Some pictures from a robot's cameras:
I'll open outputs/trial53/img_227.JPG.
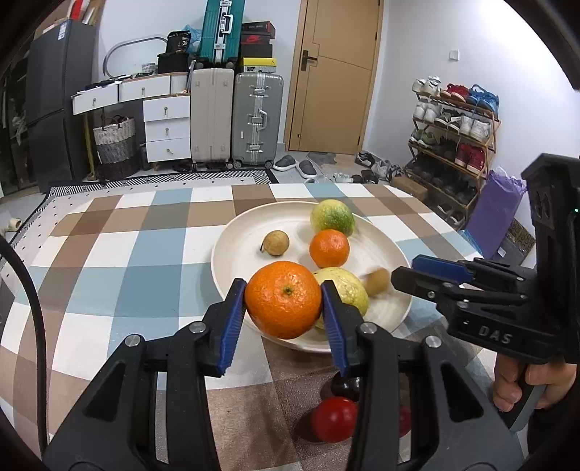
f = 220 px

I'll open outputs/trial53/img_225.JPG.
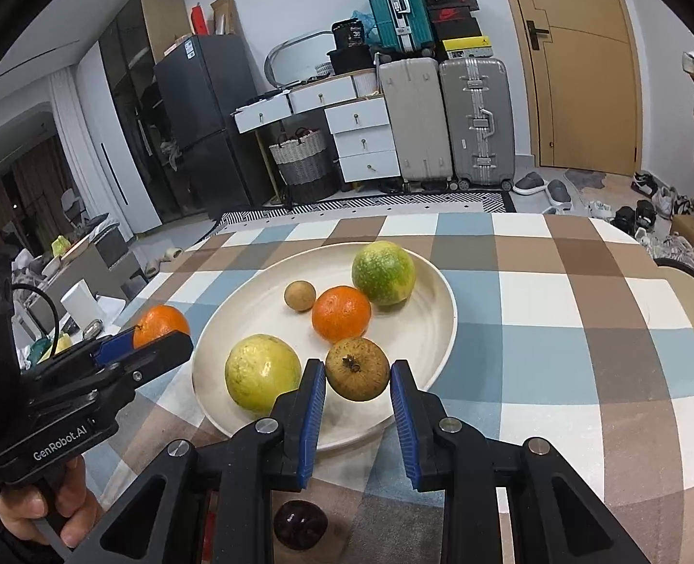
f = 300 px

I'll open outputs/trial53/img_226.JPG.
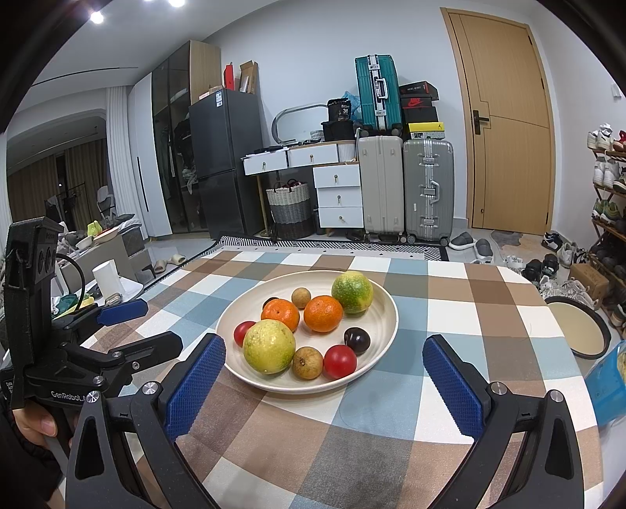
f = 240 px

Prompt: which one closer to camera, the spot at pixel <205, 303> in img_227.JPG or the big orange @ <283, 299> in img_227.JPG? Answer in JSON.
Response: {"result": "big orange @ <283, 299> in img_227.JPG"}

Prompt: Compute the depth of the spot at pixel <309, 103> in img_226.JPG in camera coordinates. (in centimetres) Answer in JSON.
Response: {"result_cm": 187.6}

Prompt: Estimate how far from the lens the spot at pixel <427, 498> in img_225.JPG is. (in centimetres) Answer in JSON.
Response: {"result_cm": 12.0}

